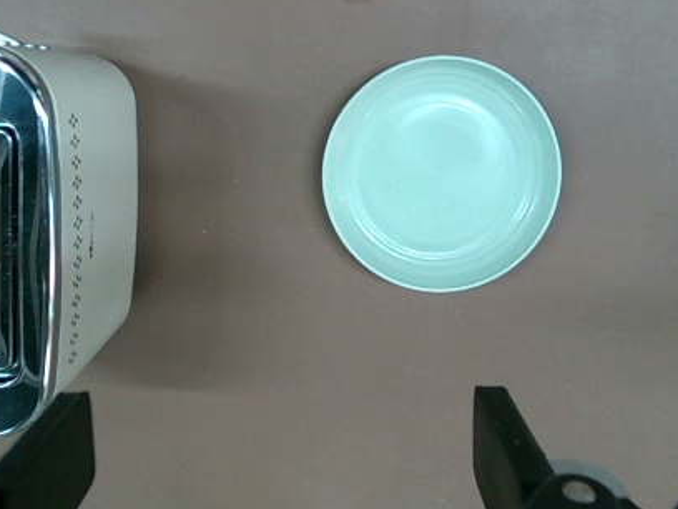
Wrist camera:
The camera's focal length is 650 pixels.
Determine whether the toaster must be displaced right or left in the image frame to align with the gripper.
A: right B: left
A: right

Along the horizontal axis of the image, is the toaster left or right of the pale mint-green plate at pixel (x=442, y=162)?
A: right B: left
B: left

From the camera's point of view, does the toaster need to move closer or farther to get to the pale mint-green plate at pixel (x=442, y=162)?
A: farther B: closer
A: farther

